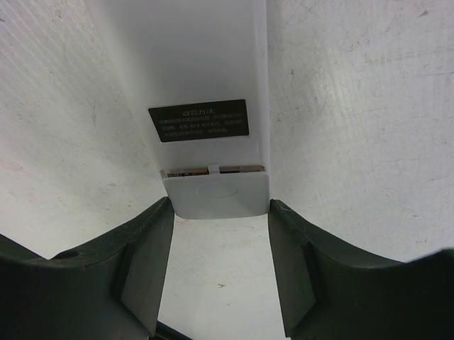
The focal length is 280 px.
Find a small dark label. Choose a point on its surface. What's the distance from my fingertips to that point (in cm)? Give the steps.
Where the fingertips would meet: at (220, 204), depth ≈ 14.9 cm
Small dark label: at (216, 120), depth ≈ 10.5 cm
Ahead = object depth − fingertip depth = 10.5 − 14.9 = -4.4 cm
Right of the fingertips ≈ 0.0 cm
Down from the fingertips ≈ -3.7 cm
Total distance = √(ahead² + right² + down²) = √((-4.4)² + 0.0² + (-3.7)²) = 5.7 cm
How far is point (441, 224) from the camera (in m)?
0.191
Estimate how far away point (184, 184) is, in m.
0.130
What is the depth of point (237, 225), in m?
0.190
